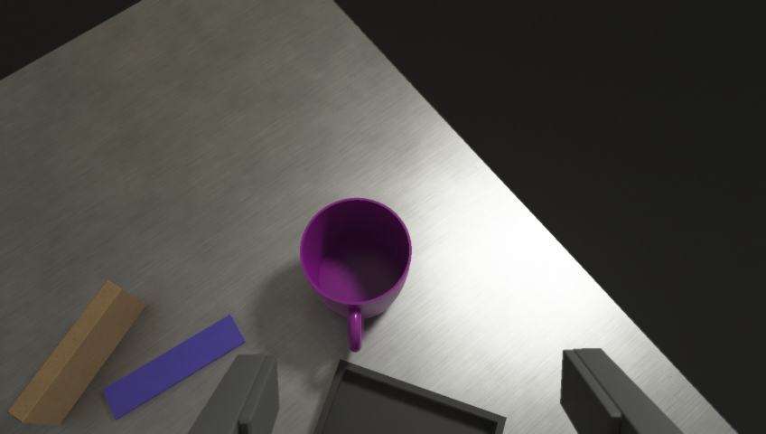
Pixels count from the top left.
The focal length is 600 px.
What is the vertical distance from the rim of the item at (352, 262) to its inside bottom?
2.8 inches
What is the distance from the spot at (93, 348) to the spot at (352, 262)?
8.2 inches
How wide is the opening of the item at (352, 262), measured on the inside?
3.0 inches
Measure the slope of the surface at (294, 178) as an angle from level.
0°
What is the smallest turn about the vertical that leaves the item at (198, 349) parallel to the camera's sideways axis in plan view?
32°
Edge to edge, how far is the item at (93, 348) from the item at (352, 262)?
5.4 inches
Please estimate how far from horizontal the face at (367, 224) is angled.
85°
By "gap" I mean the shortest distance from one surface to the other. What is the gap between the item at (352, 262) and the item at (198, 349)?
2.7 inches
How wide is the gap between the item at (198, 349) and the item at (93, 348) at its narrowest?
0.5 inches
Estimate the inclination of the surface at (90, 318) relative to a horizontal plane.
1°
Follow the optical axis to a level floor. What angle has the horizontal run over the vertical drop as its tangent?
21°
